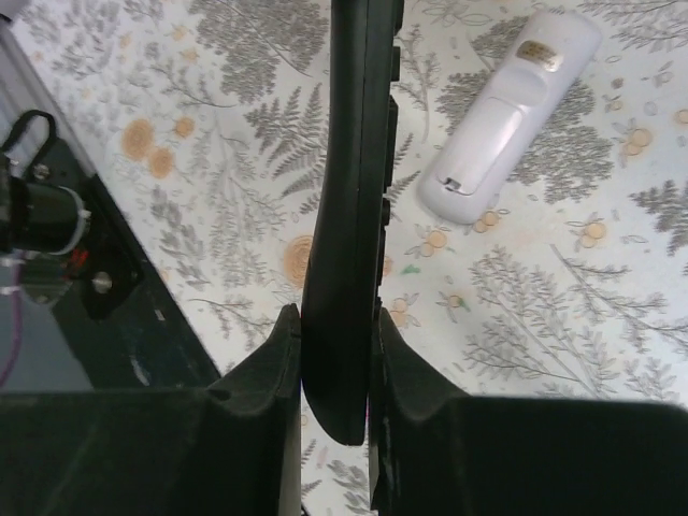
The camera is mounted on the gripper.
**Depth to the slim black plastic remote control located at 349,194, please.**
4.1in.

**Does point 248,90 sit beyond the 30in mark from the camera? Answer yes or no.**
No.

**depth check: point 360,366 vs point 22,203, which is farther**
Point 22,203.

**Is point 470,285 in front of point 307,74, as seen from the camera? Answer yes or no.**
Yes.

